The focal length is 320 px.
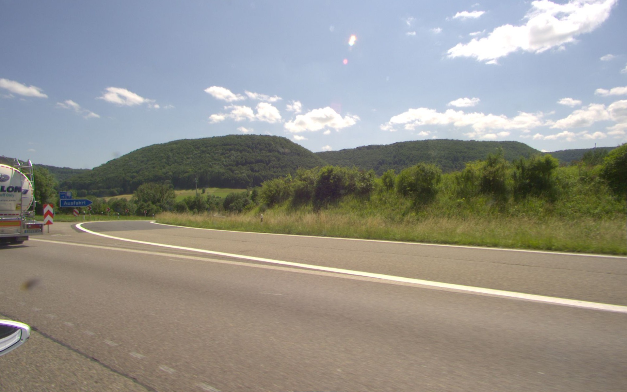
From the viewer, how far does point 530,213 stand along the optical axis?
21.6 m

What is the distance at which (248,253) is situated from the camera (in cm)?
1005

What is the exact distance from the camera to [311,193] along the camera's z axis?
109 ft

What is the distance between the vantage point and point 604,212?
770 inches

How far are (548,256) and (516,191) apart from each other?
675 inches

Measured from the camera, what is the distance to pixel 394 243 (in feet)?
41.8

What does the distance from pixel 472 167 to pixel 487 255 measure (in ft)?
59.3

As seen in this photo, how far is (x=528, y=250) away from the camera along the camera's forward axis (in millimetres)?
10569

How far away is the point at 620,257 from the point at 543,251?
5.92ft

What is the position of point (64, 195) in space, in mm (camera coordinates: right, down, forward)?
(-31632, -746, 40583)

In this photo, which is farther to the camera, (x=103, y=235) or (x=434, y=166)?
(x=434, y=166)

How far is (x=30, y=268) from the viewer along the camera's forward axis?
25.5 feet

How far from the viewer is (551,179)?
77.1 ft

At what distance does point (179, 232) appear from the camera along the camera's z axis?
1857 cm

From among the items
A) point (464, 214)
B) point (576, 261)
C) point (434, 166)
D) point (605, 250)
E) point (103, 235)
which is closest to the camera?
point (576, 261)

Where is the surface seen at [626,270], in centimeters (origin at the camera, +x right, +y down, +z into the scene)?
(712, 150, 730)

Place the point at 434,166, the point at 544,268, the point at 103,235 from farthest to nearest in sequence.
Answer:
the point at 434,166
the point at 103,235
the point at 544,268

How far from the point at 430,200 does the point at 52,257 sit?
78.9 ft

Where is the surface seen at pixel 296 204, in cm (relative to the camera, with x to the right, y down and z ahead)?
(-188, 25, 3364)

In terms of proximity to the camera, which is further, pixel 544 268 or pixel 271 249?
pixel 271 249

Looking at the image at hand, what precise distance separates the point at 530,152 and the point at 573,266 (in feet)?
63.8

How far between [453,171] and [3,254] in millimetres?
27256

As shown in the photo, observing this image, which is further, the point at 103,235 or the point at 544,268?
the point at 103,235
